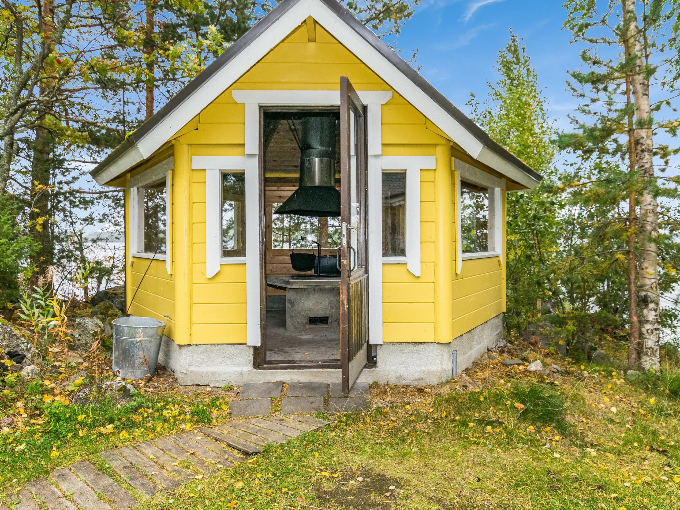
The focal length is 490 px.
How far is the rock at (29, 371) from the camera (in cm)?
445.3
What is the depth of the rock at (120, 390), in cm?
402.7
